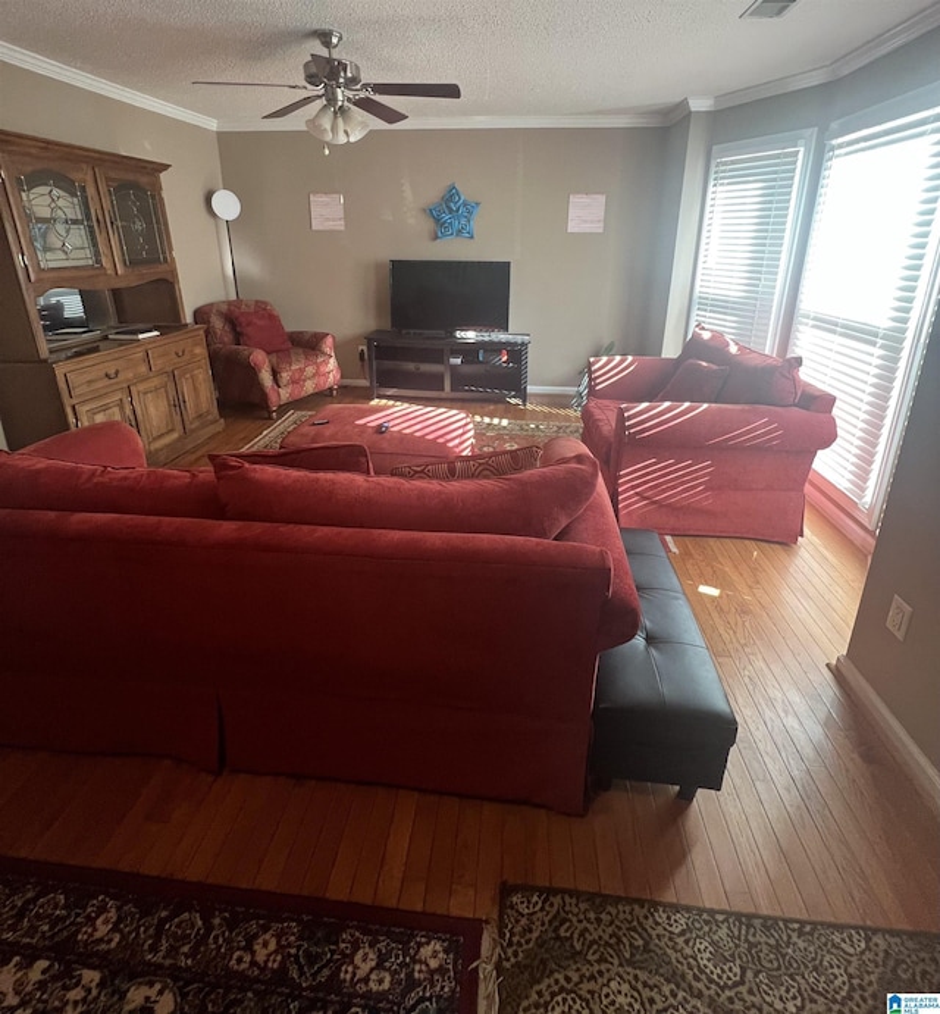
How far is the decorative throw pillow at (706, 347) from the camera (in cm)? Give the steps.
Endpoints: (689, 335), (739, 354)
Actual span ~ 32.3 cm
Span in pixels = sqrt((739 - 689)**2 + (354 - 335)**2) = 53 px
Focal length ~ 590 px
Depth = focal length * actual span / span in pixels = 590 * 32.3 / 53 = 359.6 cm
